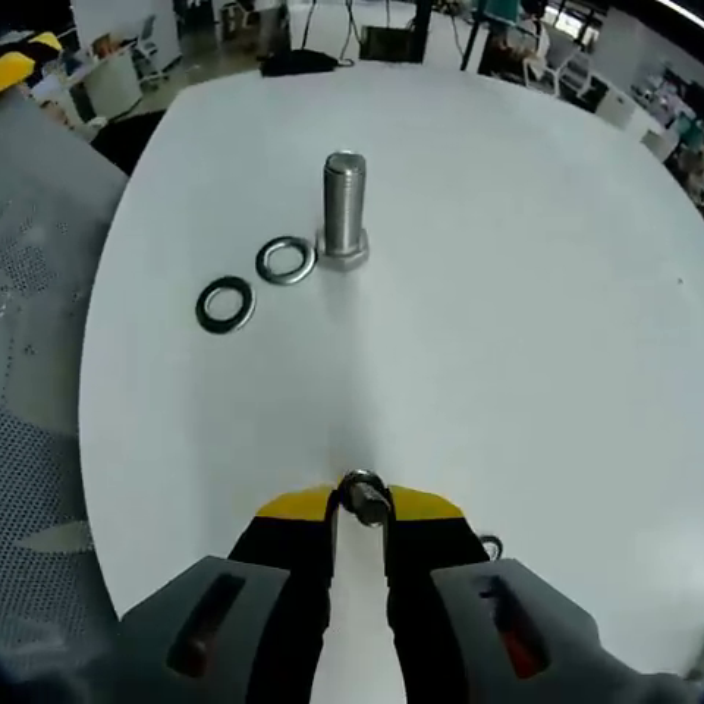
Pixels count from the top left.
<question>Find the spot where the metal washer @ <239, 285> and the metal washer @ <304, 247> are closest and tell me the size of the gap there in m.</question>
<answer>0.01 m</answer>
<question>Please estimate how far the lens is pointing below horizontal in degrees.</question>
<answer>69 deg</answer>
